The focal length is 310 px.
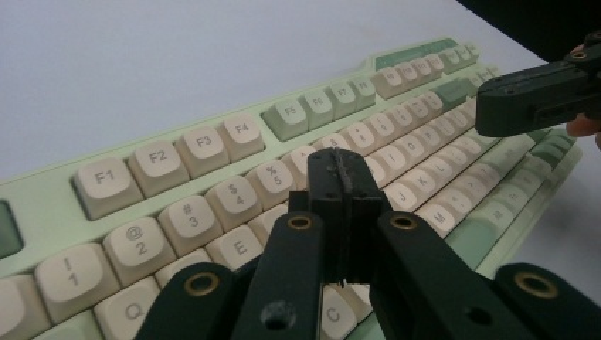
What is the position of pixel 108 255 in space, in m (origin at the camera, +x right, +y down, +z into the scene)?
(-0.063, 0.028, 0.100)

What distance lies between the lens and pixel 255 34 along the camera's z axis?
10.11 inches

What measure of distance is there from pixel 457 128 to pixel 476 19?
33.1cm

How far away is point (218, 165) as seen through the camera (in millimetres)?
131

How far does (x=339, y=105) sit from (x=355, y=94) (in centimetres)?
1.9

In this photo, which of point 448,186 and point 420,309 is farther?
point 448,186

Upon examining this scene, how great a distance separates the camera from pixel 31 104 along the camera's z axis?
0.525 ft

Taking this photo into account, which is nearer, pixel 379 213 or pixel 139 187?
pixel 379 213

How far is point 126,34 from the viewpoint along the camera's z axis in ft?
0.70

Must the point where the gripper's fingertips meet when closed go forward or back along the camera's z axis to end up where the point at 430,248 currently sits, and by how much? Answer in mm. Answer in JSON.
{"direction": "back", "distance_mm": 50}

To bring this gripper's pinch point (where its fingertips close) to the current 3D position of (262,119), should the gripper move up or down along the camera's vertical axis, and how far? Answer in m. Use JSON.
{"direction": "up", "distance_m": 0.028}

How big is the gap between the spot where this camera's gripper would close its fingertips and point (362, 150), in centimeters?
5.4

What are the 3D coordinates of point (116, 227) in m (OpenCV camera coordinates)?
(-0.064, 0.020, 0.107)

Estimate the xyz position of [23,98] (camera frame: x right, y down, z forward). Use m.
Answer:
(-0.146, -0.038, 0.161)

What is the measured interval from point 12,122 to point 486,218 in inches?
9.62

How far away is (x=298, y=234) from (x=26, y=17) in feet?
0.80

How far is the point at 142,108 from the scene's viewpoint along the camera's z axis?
0.18 m

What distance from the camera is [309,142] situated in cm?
15.6

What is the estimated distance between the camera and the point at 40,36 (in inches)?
7.48

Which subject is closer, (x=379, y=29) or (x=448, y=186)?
(x=448, y=186)

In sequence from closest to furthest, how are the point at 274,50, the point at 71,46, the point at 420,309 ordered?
the point at 420,309
the point at 71,46
the point at 274,50

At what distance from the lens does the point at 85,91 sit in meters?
0.17

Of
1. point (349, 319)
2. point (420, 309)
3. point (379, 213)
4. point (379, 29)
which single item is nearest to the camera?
point (420, 309)

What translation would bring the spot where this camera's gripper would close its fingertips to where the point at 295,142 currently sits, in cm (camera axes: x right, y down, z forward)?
(-1.2, -1.6, 4.2)

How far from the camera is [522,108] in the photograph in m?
0.15

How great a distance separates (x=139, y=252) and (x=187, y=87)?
131 millimetres

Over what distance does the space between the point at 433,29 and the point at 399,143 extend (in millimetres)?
268
